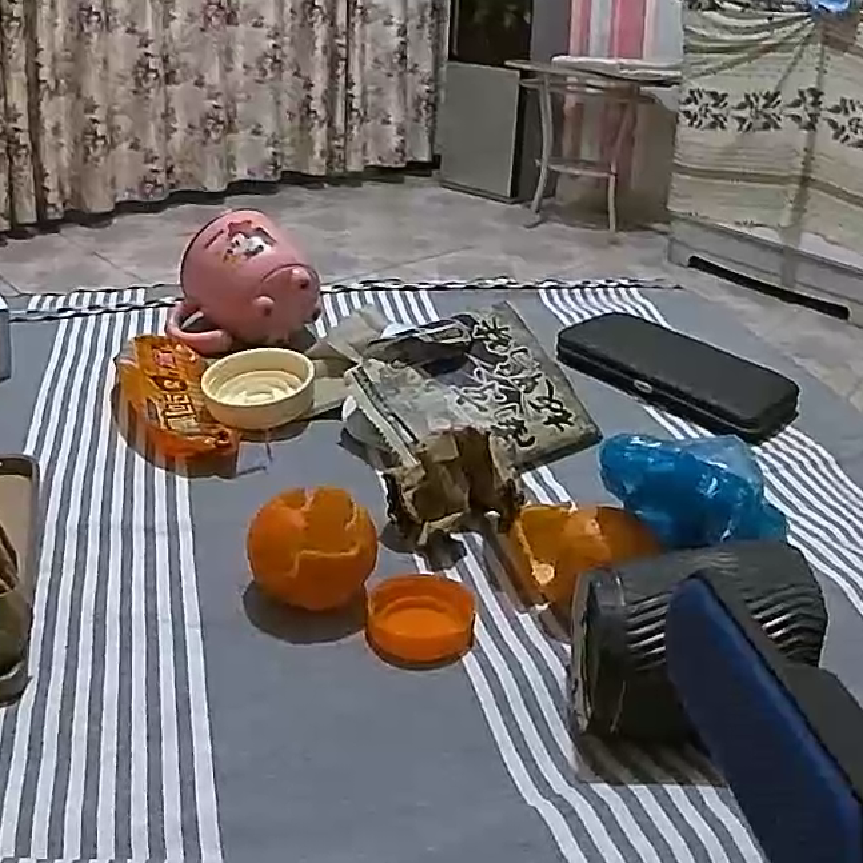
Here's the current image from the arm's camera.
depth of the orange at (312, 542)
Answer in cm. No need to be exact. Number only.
30
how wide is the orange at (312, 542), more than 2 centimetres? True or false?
True
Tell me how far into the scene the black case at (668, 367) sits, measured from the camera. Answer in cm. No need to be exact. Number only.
48
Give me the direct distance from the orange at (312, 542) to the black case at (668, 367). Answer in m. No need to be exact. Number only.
0.29
